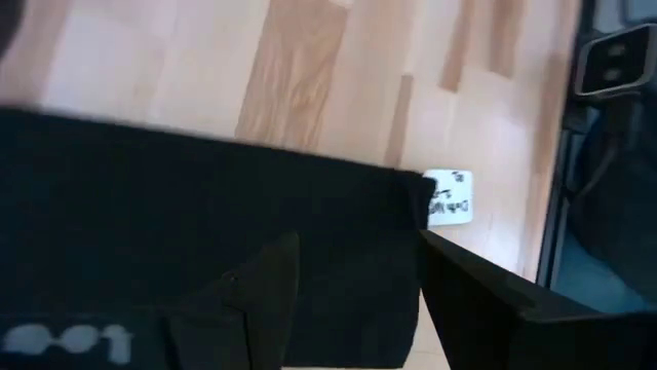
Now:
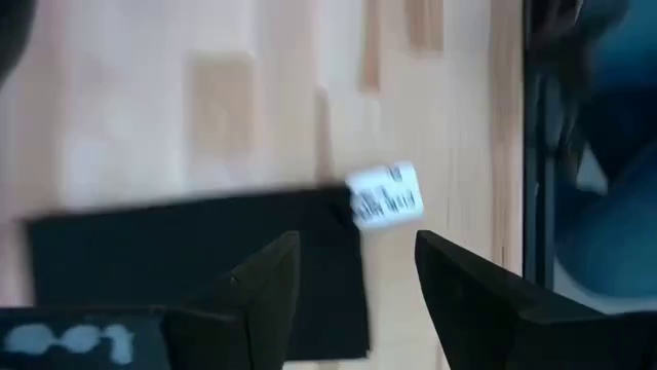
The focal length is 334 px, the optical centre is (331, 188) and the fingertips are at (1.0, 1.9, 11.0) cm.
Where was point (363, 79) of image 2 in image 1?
[445, 79]
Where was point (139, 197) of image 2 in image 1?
[168, 124]
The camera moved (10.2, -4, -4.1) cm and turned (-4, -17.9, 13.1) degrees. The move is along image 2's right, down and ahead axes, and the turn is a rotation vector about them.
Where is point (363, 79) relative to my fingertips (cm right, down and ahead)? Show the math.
Same point in image 1: (445, 79)
Lens distortion: small
Without the rotation = (445, 79) rotated by (4, 17.9, -13.1) degrees = (546, -10)
Disparity in x = 546 − 363 = 183 px
Pixels from centre = 546 − 331 = 215 px
Depth = (focal length × move right − pixels from centre × move ahead) / disparity = (334 × 10.2 − 215 × (-4.1)) / 183 = (3406.8 − (-881.5)) / 183 = 4288.3 / 183 = 23.4 cm
Right of the camera = (x − centre x) × depth / focal length = (363 − 331) × 23.4 / 334 = 2.2 cm
Down from the camera = (y − centre y) × depth / focal length = (79 − 188) × 23.4 / 334 = -7.6 cm
Offset = (right, down, depth) − fingertips = (2.2, -7.6, 23.4) − (1.0, 1.9, 11.0) = (1.2, -9.5, 12.4) cm
Between the fingers? no
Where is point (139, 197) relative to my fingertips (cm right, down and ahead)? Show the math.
Same point in image 1: (168, 124)
Lens distortion: small
Without the rotation = (168, 124) rotated by (4, 17.9, -13.1) degrees = (270, 131)
Disparity in x = 270 − 139 = 131 px
Pixels from centre = 270 − 331 = -61 px
Depth = (focal length × move right − pixels from centre × move ahead) / disparity = (334 × 10.2 − (-61) × (-4.1)) / 131 = (3406.8 − 250.1) / 131 = 3156.7 / 131 = 24.1 cm
Right of the camera ≈ -14.0 cm
Down from the camera ≈ 0.7 cm
Offset = (right, down, depth) − fingertips = (-14.0, 0.7, 24.1) − (1.0, 1.9, 11.0) = (-15.0, -1.2, 13.1) cm
Between the fingers? no
